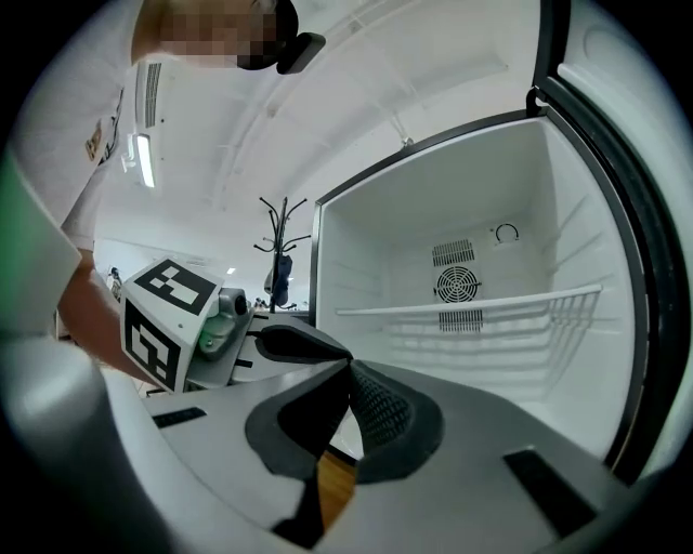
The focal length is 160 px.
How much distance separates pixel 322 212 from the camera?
0.328 metres

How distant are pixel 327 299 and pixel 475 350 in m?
0.323

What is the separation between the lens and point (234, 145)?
2.079 meters

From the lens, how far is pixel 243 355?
11.1cm

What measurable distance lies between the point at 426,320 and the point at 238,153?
3733 mm

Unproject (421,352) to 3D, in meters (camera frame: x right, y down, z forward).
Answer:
(0.172, 0.177, 0.343)

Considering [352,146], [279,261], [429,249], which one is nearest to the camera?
[429,249]

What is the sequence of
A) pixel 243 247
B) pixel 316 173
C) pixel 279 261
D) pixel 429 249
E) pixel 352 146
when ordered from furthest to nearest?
pixel 243 247
pixel 316 173
pixel 352 146
pixel 279 261
pixel 429 249

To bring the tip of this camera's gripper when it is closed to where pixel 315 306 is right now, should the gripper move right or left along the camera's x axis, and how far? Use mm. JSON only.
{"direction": "left", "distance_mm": 53}

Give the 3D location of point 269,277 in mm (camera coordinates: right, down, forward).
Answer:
(-536, 8, 1054)

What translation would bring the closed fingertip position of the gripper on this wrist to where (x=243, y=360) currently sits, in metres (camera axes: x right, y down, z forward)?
(-0.075, 0.013, 0.000)

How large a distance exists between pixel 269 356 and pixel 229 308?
2.10 inches

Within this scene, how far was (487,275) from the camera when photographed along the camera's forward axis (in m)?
0.278

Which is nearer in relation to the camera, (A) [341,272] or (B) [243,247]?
(A) [341,272]

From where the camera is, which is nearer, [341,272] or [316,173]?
[341,272]

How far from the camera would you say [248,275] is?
512.8 cm

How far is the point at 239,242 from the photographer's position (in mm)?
4417

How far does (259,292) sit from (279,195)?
3.269 metres

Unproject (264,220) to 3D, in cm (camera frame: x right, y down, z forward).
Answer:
(-234.8, -159.3, 422.1)

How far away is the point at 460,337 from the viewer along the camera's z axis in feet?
0.977

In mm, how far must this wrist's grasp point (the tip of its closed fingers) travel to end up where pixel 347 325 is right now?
221

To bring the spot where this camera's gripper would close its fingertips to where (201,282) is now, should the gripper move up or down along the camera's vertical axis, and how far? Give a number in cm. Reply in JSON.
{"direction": "up", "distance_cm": 4.7}

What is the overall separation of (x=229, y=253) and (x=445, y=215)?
5.689 m

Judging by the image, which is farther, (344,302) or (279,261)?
(279,261)

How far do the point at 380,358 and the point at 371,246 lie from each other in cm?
28.8

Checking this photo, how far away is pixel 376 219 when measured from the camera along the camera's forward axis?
0.344 meters

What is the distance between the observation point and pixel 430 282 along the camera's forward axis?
360 millimetres
